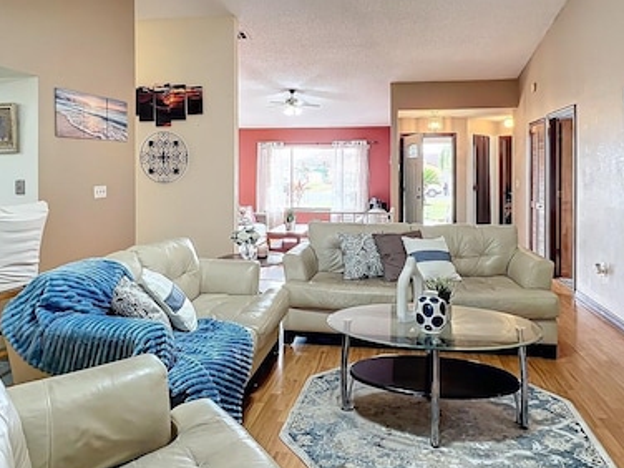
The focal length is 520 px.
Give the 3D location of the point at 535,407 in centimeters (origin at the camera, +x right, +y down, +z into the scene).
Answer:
(119, 90, 288)

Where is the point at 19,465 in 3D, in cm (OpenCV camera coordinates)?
(-67, 52, 130)

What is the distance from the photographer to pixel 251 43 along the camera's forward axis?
591 cm

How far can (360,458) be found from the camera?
2.41 metres

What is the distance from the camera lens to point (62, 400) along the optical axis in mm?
1566

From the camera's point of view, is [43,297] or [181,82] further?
[181,82]

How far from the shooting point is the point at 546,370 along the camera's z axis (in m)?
3.39

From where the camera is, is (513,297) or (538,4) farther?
(538,4)

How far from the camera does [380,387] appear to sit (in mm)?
2631

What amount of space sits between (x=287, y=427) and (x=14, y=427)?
1.57m

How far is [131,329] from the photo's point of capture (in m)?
2.16

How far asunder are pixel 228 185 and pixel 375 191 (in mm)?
6441

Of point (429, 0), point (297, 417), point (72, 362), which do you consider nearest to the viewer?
point (72, 362)

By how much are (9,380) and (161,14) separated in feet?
11.6

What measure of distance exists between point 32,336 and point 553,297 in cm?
306

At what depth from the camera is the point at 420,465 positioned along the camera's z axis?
2351 mm

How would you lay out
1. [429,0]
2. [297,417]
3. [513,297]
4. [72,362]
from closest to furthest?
[72,362] → [297,417] → [513,297] → [429,0]

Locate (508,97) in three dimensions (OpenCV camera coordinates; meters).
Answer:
(3.00, -2.10, 7.69)

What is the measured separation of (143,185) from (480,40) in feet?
13.8

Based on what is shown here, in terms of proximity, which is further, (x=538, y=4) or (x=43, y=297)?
(x=538, y=4)

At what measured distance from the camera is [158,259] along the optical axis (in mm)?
3348

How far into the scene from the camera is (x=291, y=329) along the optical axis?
3.96m

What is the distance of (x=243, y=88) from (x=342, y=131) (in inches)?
143
